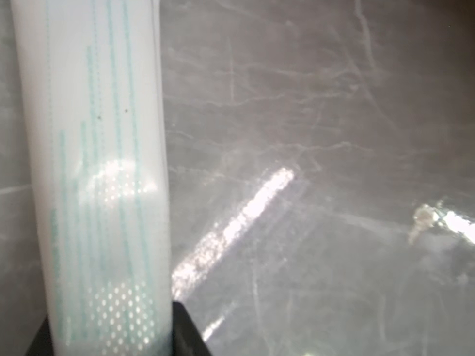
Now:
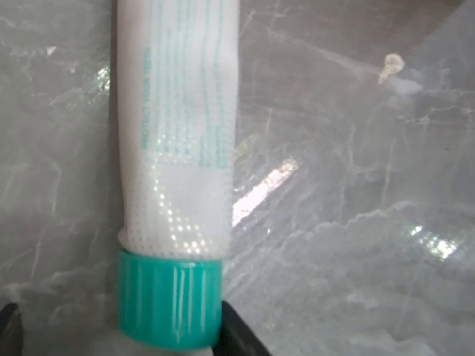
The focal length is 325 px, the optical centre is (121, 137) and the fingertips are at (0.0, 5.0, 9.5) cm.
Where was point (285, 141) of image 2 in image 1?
[309, 326]
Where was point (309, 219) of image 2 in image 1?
out of view
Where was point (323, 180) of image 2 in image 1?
out of view
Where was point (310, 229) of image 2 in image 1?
out of view
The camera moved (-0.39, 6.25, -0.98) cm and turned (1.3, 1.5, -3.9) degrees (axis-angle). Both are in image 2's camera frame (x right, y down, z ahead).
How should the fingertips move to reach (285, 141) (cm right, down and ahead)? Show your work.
Same point in image 1: (309, 326)
Lens distortion: small
Without the rotation = (309, 326) rotated by (-1.3, -1.5, 3.9) degrees = (287, 345)
Parallax in y = 345 − 141 = 204 px
Pixels from centre = 345 − 137 = 208 px
Depth = (focal length × move down − pixels from centre × move ahead) ÷ parallax = (325 × 6.25 − 208 × (-0.98)) ÷ 204 = (2031.25 − (-203.84)) ÷ 204 = 2235.09 ÷ 204 = 11.0 cm
Right of the camera = (x − centre x) × depth ÷ focal length = (285 − 121) × 11.0 ÷ 325 = 5.6 cm
Down from the camera = (y − centre y) × depth ÷ focal length = (141 − 137) × 11.0 ÷ 325 = 0.1 cm
Offset = (right, down, depth) − fingertips = (5.6, 0.1, 11.0) − (0.0, 5.0, 9.5) = (5.6, -4.9, 1.5) cm
Is that point where the fingertips would close? no
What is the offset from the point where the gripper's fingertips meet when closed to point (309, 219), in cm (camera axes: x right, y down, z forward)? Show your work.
Same point in image 1: out of view, so can't triangulate
Estimated depth ≈ 11.4 cm
Right of the camera ≈ 6.6 cm
Down from the camera ≈ 2.7 cm
Offset = (right, down, depth) − fingertips = (6.6, 2.7, 11.4) − (0.0, 5.0, 9.5) = (6.6, -2.3, 1.9) cm
Is that point where the fingertips would close? no
